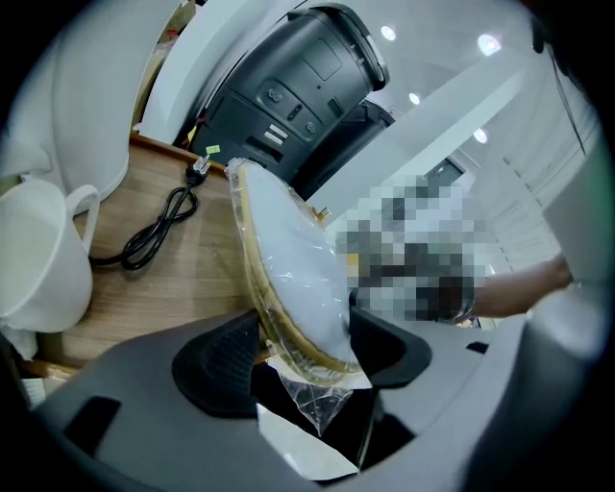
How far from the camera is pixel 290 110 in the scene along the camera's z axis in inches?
19.47

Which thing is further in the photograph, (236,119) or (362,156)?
(362,156)

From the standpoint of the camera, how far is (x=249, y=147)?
0.575 metres

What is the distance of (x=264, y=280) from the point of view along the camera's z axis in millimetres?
90

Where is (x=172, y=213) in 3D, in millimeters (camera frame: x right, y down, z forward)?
(-150, -32, 127)

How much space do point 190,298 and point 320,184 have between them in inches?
40.52

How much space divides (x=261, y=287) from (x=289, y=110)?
0.720 m

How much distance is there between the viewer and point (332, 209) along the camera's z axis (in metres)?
0.733

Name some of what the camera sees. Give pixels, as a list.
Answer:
- black appliance (299, 86)

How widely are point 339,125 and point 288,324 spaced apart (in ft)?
4.067

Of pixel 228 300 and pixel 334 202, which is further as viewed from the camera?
pixel 334 202

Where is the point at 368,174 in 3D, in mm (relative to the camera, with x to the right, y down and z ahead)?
(301, -324, 625)

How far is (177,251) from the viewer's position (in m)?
0.127

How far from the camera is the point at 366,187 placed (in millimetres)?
625

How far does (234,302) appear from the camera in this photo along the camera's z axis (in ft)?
0.491

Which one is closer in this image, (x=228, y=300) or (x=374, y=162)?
(x=228, y=300)

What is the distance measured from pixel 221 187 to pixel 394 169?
0.669 meters

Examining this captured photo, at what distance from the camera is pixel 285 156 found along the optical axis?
0.686 meters
